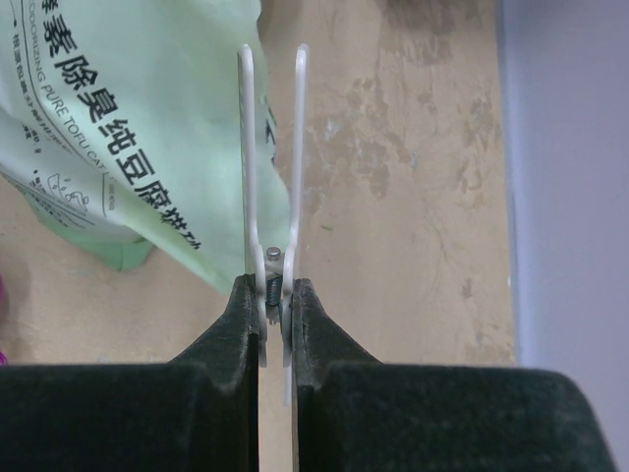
Question: closest to cam between the spot at column 612, row 408 and the spot at column 93, row 96? Tell me briefly.
Answer: Pretty sure it's the spot at column 93, row 96.

Question: From where this photo was taken, how far away is the spot at column 283, row 248? Round it. Tell me briefly.
Answer: About 14 cm from the camera.

Question: Estimate the distance from the camera to the spot at column 353, row 192. Round it. Tell me briefly.
Answer: Around 44 cm.

Question: Would you say the spot at column 86, row 55 or the spot at column 604, row 253 is farther from the camera? Tell me briefly.
Answer: The spot at column 604, row 253 is more distant.

Question: Guess how far the spot at column 280, row 233 is from the lens. Round it. Tell me briefly.
Answer: I'd say 14 cm.

